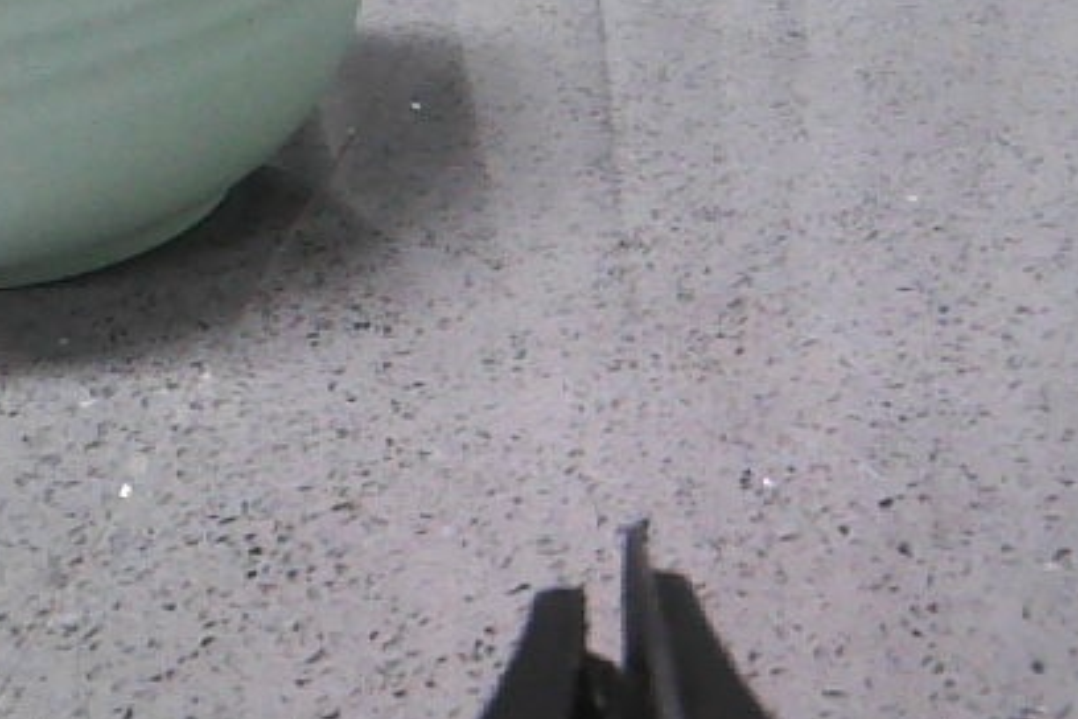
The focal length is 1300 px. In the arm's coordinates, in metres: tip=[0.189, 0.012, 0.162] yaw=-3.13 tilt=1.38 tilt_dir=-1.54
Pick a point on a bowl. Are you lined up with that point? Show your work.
Bowl: pixel (48, 17)
Going straight down, the gripper lands: below the image
Gap right in the image ≈ -0.095 m
Gap up in the image ≈ 0.140 m
Image right, in the arm's axes = (cos(yaw), sin(yaw)) = (cos(-3.13), sin(-3.13)) = (-1.000, -0.012)
Image up, in the arm's axes = (-sin(yaw), cos(yaw)) = (0.012, -1.000)
Move = gap right · image right + gap up · image up = -0.095 · (-1.000, -0.012) + 0.140 · (0.012, -1.000) = (0.097, -0.139) m
New position = tip + move = (0.189, 0.012) + (0.097, -0.139) = (0.286, -0.127) m
Distance to move = √(0.097² + (-0.139)²) = 0.169 m
Lined up (within 0.02 m)? 0.169 ≥ 0.02, so no
